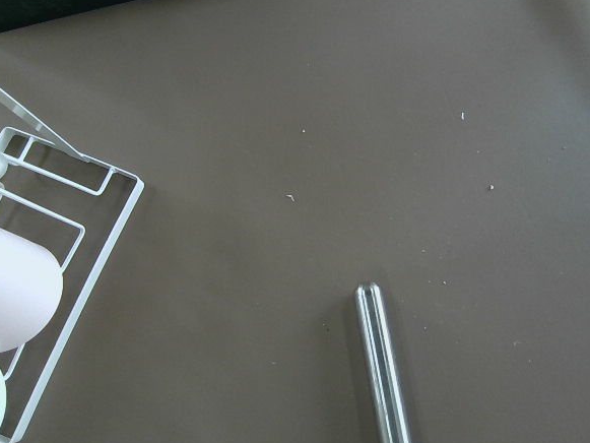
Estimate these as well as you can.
> Depth to point (476, 314), please.
approximately 39.1cm
> Tell which is farther away: point (244, 107) or point (200, 403).
point (244, 107)
> the depth at point (504, 315)?
approximately 39.1cm
> please estimate depth for point (135, 214)
approximately 40.9cm
